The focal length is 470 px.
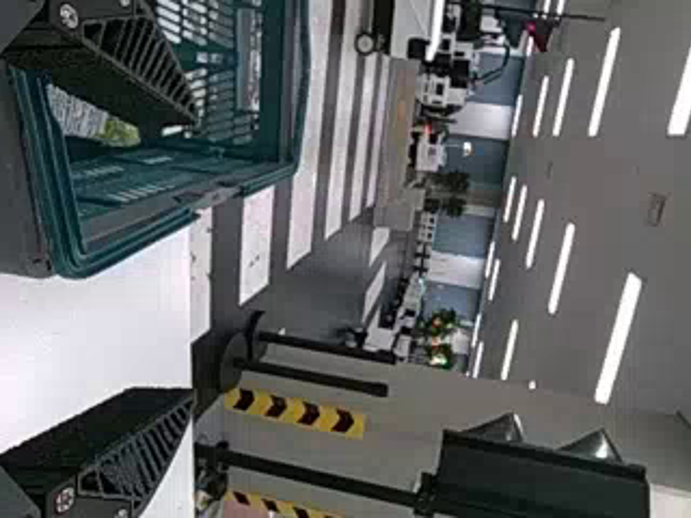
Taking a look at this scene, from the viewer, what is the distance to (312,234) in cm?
377.8

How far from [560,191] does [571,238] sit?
1.269m

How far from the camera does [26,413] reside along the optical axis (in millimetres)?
399

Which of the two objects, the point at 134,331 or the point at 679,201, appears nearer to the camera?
the point at 134,331

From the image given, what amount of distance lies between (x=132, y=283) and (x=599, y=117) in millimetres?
6269

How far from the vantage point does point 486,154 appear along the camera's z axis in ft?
42.279

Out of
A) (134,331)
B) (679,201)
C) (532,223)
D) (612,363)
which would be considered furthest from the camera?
(532,223)

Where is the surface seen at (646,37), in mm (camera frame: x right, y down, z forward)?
(2990, -2202, 4432)

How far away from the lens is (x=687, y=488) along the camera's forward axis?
2.168 metres

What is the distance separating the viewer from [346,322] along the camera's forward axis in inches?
236.64

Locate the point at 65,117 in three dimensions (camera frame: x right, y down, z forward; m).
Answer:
(-0.199, -0.102, 0.344)

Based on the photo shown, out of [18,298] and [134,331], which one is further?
[134,331]

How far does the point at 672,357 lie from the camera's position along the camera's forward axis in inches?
118.46

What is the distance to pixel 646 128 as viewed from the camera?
405.3 cm

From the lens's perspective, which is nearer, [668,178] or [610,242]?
[668,178]

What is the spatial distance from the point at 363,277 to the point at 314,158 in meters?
3.471

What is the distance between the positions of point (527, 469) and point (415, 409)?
42.88 inches

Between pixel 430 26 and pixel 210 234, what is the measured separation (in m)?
2.857

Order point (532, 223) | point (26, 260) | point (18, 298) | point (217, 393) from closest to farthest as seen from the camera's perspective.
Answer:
1. point (26, 260)
2. point (18, 298)
3. point (217, 393)
4. point (532, 223)

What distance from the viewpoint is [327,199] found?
13.391 feet

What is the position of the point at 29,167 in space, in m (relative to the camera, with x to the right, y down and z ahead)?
(-0.121, -0.035, 0.185)

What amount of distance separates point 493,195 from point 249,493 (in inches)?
463.51

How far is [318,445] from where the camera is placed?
2577 mm
